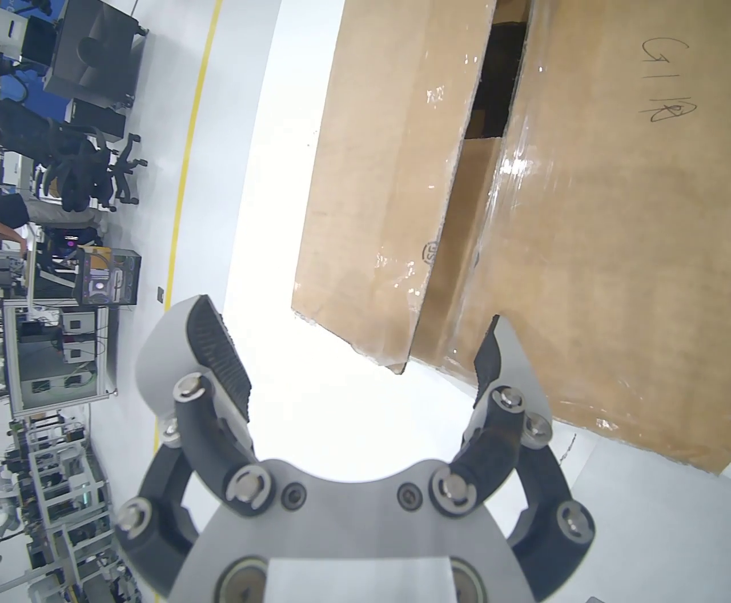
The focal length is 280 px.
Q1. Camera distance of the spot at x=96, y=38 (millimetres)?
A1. around 2146 mm

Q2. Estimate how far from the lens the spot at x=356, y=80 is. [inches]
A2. around 6.7 in

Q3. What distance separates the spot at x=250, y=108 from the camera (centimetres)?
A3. around 150.2 cm

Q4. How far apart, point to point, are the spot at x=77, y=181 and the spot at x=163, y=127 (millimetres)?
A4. around 889 mm

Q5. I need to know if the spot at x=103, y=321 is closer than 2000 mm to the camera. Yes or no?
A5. no

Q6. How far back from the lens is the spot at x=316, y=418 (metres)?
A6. around 0.434 m

